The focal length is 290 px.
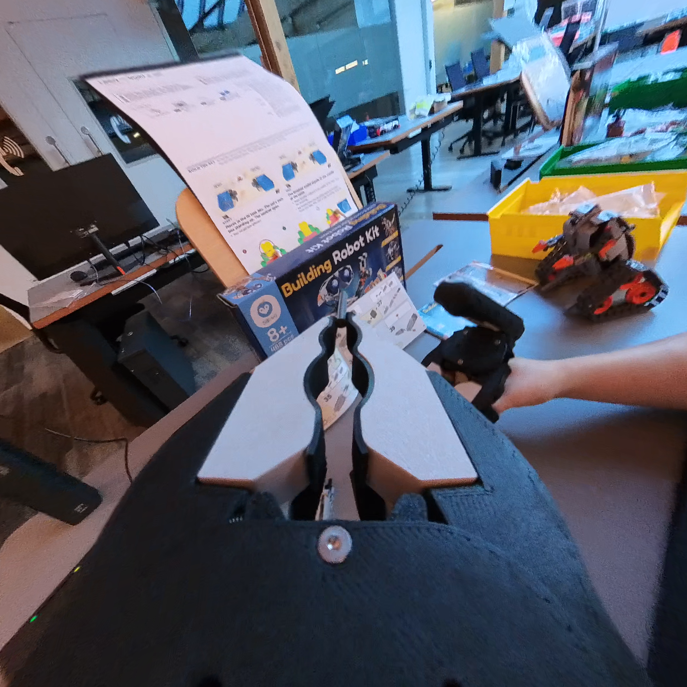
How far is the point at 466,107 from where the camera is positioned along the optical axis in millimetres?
3893

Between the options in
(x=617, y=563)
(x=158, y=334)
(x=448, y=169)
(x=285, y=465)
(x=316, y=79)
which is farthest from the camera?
(x=316, y=79)

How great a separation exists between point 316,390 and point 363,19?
6723 millimetres

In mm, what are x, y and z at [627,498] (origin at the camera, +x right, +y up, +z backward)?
(291, -159, -296)

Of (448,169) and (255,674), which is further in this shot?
(448,169)

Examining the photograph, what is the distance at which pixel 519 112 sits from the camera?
4.45 meters

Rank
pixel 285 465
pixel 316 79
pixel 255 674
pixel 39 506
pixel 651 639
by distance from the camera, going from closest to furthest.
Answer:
pixel 255 674
pixel 285 465
pixel 651 639
pixel 39 506
pixel 316 79

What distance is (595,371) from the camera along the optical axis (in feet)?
1.05

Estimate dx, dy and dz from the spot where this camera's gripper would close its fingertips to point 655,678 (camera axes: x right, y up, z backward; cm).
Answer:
(22.5, -25.5, -5.4)

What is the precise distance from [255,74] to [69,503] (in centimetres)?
76.5

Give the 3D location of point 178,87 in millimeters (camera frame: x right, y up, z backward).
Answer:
(-258, 401, -451)

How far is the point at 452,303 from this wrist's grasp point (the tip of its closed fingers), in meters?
0.17

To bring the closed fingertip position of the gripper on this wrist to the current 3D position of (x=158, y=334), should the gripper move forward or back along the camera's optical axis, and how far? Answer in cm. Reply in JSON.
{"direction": "forward", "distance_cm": 153.6}

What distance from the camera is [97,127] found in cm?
322.8

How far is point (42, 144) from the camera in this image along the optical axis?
2982mm

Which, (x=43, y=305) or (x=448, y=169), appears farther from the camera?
(x=448, y=169)

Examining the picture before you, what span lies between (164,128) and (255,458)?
20.55 inches

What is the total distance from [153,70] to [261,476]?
26.52 inches

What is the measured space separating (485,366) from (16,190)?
5.617 feet

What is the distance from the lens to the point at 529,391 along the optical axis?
32.1 centimetres

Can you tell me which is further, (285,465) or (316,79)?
(316,79)

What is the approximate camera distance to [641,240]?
49.8 centimetres

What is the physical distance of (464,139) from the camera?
453.3 cm

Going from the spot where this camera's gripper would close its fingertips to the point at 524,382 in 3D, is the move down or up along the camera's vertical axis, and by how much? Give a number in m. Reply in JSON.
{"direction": "down", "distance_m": 0.058}

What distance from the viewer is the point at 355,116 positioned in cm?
490.1

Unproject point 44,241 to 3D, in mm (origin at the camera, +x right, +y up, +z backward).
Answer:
(-1228, 418, -1183)

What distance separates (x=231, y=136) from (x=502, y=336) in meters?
0.49
